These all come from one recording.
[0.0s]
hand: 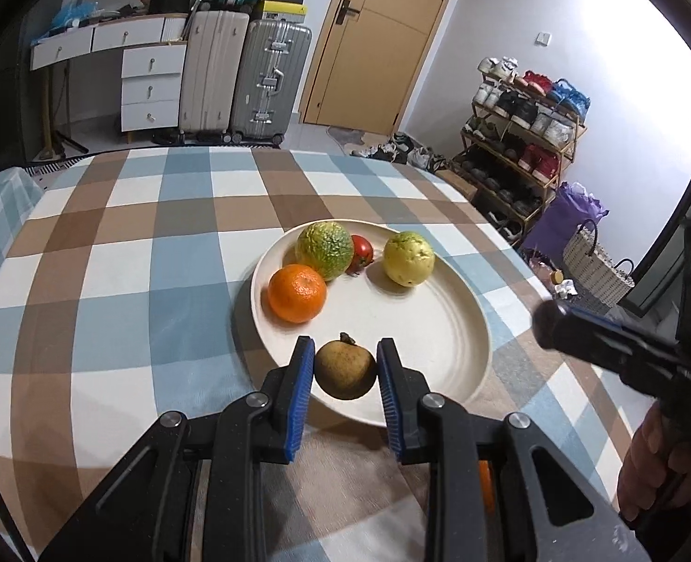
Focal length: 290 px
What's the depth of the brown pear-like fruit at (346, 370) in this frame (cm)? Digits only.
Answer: 11.0
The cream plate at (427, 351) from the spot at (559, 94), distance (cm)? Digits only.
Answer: 160.2
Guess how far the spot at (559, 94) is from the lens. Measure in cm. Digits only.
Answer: 92.5
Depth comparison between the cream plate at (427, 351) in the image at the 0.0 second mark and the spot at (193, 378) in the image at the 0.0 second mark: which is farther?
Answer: cream plate at (427, 351) in the image at the 0.0 second mark
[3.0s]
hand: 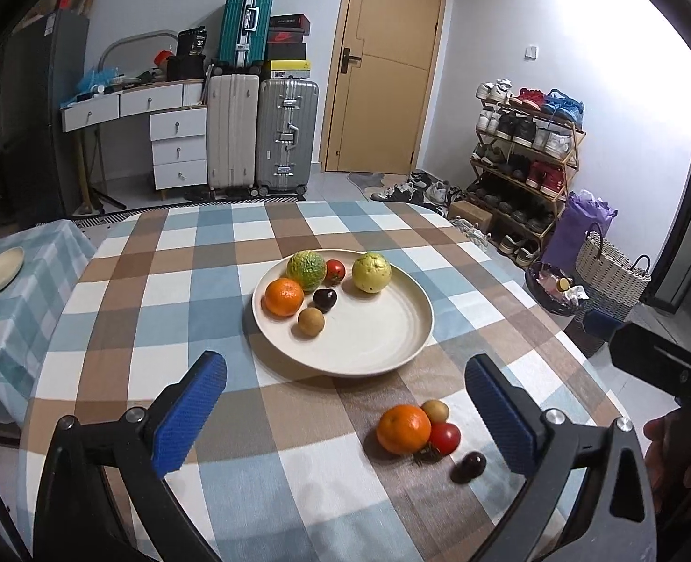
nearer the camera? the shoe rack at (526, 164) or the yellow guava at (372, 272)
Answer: yellow guava
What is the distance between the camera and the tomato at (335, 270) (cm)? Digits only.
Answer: 35.7
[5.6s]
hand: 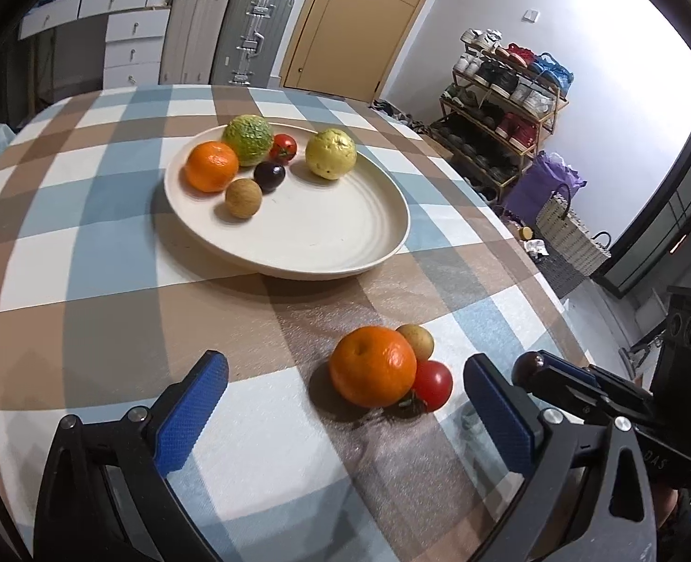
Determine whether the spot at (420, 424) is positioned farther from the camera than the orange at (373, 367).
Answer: Yes
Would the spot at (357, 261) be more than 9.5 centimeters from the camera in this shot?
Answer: Yes
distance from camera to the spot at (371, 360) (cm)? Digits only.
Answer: 12.4
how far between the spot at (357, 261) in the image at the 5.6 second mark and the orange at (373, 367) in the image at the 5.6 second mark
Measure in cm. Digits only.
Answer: 9.8
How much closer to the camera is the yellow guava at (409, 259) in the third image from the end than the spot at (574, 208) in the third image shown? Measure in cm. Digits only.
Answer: 98.0
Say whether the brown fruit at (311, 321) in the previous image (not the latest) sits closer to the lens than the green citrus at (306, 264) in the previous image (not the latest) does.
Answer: Yes
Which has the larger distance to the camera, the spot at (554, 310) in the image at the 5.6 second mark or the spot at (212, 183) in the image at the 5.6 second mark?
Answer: spot at (554, 310) in the image at the 5.6 second mark
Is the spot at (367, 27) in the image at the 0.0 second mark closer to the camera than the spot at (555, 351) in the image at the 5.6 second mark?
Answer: No
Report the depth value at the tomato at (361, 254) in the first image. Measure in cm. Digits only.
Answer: 25.3
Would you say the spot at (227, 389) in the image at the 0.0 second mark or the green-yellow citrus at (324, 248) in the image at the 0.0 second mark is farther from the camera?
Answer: green-yellow citrus at (324, 248) in the image at the 0.0 second mark
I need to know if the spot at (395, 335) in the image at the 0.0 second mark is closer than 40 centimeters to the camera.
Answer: Yes
